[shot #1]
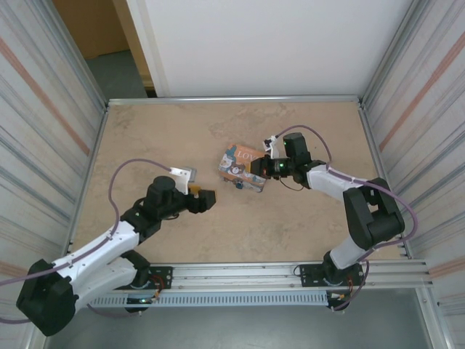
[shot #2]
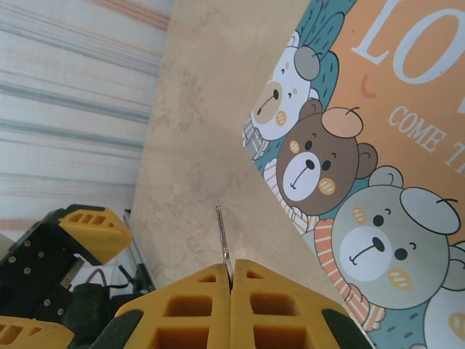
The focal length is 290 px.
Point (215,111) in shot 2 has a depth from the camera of 386 millimetres.
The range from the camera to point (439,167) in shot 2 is 93 millimetres.
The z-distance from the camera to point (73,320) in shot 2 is 409 millimetres.
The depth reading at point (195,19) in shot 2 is 484 millimetres.
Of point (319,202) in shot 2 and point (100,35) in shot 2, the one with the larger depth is point (100,35) in shot 2.
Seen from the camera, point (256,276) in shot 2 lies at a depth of 82 millimetres.
